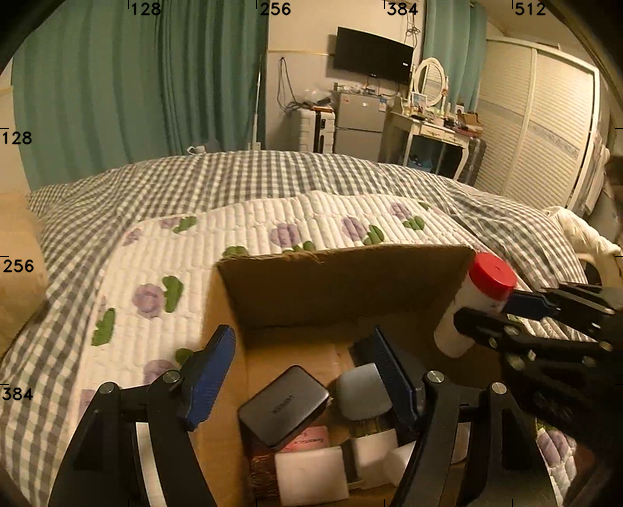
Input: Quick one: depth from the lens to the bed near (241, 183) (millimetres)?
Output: approximately 407 mm
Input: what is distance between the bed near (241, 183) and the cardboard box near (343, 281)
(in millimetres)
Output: approximately 304 mm
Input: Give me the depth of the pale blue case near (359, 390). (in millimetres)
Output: approximately 184 mm
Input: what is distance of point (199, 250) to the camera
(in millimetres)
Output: approximately 299 mm
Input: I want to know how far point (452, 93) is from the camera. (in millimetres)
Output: approximately 1615 mm
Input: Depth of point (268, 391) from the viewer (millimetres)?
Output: approximately 168 mm
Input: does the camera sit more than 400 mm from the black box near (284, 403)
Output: no
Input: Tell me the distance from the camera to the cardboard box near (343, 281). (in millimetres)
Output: approximately 194 mm
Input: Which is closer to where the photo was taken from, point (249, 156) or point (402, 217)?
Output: point (402, 217)
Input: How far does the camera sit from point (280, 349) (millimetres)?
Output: approximately 226 mm
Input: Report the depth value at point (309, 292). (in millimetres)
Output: approximately 198 mm
